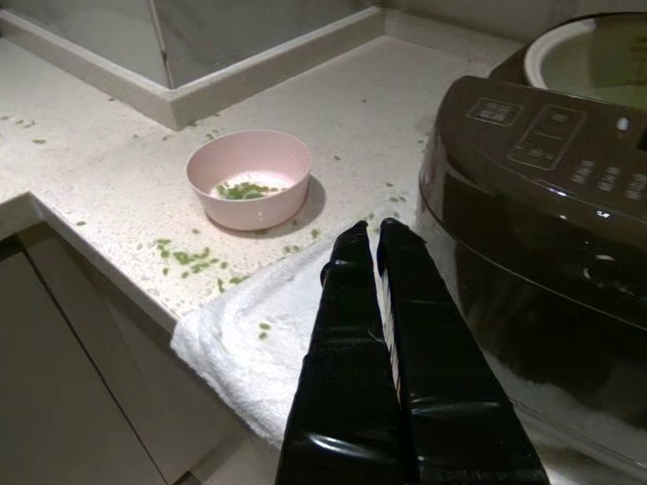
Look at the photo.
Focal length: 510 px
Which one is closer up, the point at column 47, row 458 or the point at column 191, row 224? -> The point at column 191, row 224.
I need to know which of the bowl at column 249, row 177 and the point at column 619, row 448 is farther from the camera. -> The bowl at column 249, row 177.
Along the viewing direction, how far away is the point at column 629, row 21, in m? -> Around 0.394 meters.
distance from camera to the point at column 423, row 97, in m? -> Around 0.666 meters.
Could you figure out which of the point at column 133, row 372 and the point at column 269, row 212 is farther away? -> The point at column 133, row 372.
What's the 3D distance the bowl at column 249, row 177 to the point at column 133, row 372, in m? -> Around 0.418 meters.
